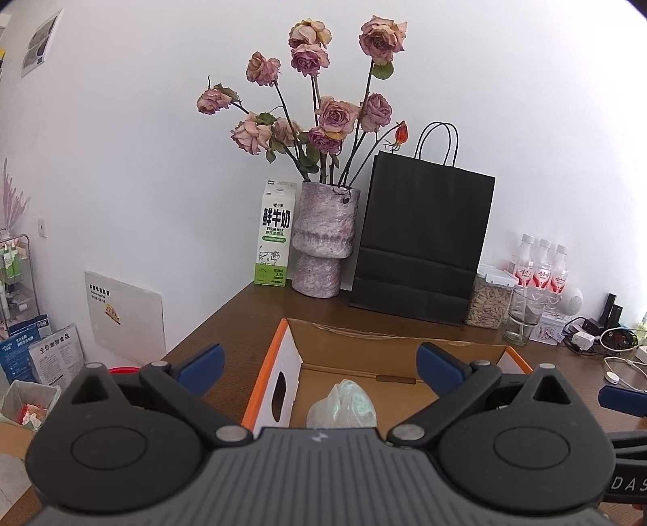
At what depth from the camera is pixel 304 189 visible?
61.4 centimetres

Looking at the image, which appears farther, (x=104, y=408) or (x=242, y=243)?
(x=242, y=243)

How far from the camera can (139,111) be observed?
72.7 centimetres

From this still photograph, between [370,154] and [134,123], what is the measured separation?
74.0 centimetres

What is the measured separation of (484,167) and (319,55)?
18.35 inches

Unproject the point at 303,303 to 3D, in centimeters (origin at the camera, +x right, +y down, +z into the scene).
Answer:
(-3.7, 6.8, 62.4)

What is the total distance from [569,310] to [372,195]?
2.022 ft

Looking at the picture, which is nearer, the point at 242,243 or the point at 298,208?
the point at 298,208

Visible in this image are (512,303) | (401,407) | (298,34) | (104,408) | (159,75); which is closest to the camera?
(104,408)

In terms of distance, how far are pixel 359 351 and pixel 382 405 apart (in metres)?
0.08

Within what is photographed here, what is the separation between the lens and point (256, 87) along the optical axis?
664mm

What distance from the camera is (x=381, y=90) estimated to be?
61.9 cm

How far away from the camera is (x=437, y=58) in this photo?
56.9 centimetres

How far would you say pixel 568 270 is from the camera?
25.00 inches

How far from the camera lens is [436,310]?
613 mm

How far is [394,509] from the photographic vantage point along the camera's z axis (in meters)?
0.04

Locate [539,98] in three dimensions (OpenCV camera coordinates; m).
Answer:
(0.573, -0.450, 0.539)
